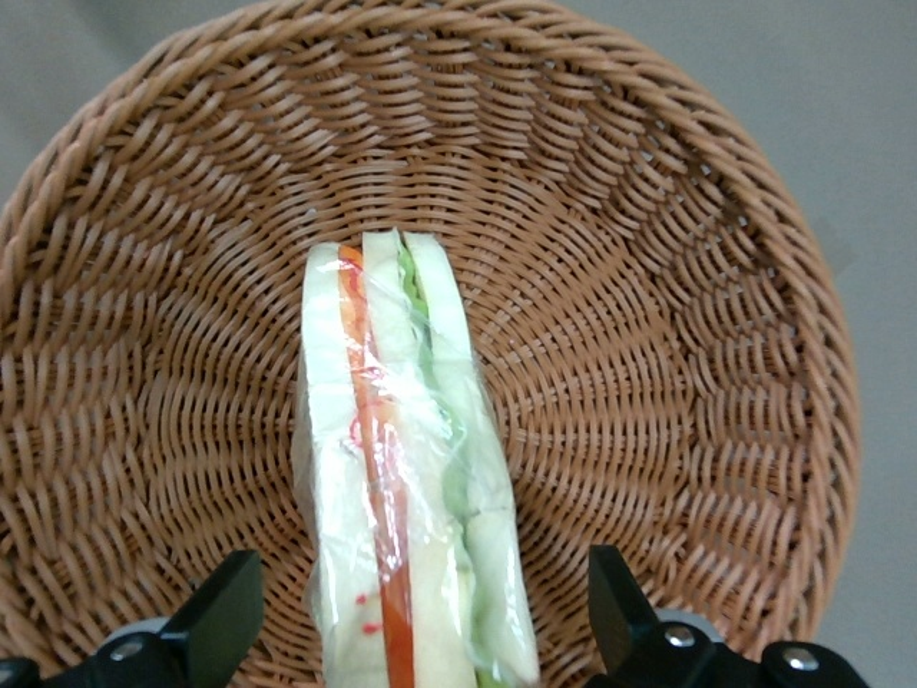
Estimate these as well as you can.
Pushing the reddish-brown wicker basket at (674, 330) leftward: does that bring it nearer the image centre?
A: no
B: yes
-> B: yes
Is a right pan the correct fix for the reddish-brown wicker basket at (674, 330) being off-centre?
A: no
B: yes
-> B: yes
